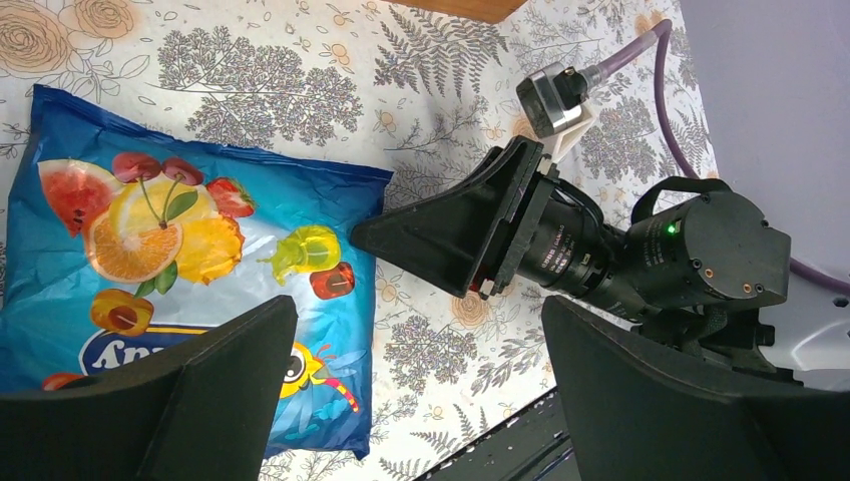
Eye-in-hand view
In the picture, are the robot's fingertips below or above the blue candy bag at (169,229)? below
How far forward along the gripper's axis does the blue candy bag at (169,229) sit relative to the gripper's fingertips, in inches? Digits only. 2.6
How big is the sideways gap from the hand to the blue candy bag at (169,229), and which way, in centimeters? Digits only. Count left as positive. 13.1
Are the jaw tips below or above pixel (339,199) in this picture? below
